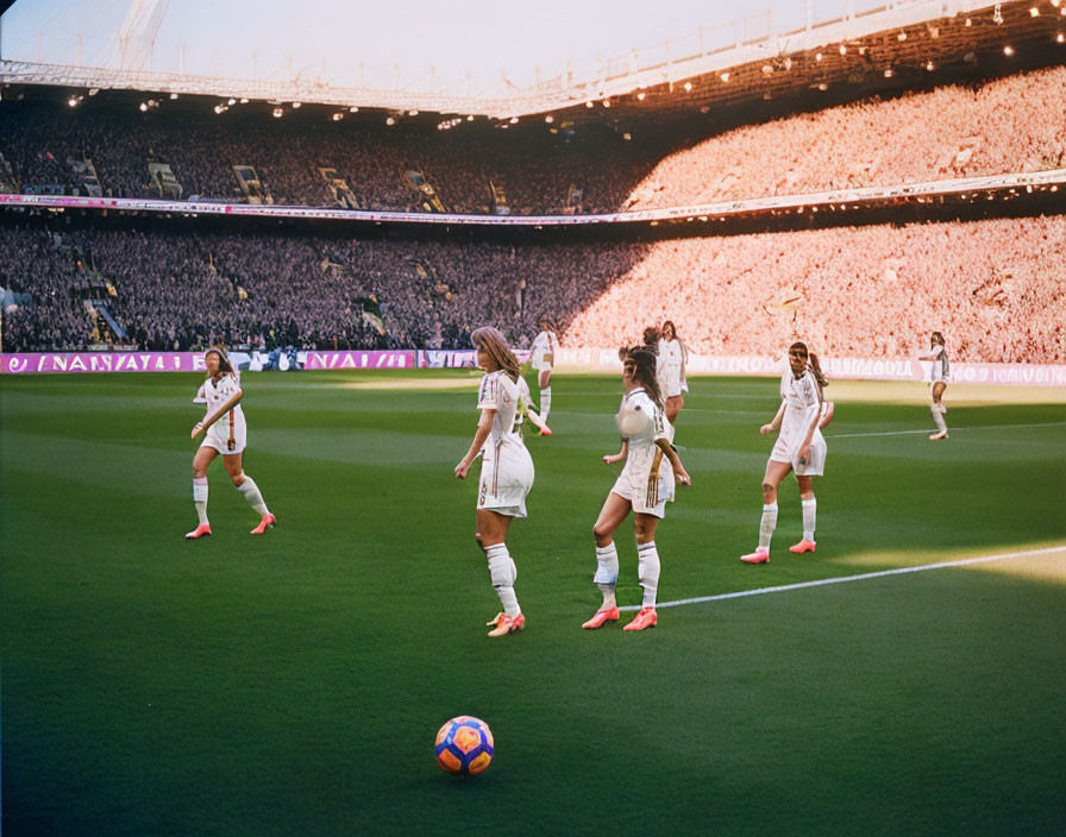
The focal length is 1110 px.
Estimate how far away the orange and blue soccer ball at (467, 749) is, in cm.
536.3
